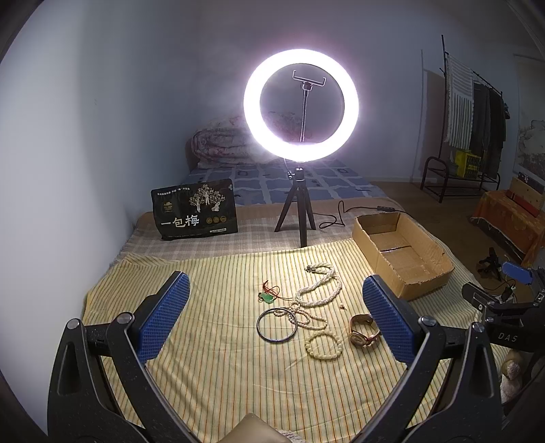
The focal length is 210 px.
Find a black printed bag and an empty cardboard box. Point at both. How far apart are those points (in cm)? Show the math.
Black printed bag: pixel (194, 213), depth ≈ 55.1 cm
Empty cardboard box: pixel (402, 252), depth ≈ 47.2 cm
Offset across the image ≈ 56.6 cm
Depth offset = 55.1 − 47.2 = 7.9 cm
Total distance = √(offset across the image² + depth offset²) = √(56.6² + 7.9²) = 57.1 cm
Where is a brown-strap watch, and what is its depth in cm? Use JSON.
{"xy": [363, 332], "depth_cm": 30.0}
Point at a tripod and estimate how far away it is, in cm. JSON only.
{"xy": [301, 218], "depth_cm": 51.5}
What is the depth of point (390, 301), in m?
0.080
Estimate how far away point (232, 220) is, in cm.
58.1
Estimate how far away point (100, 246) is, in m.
0.403
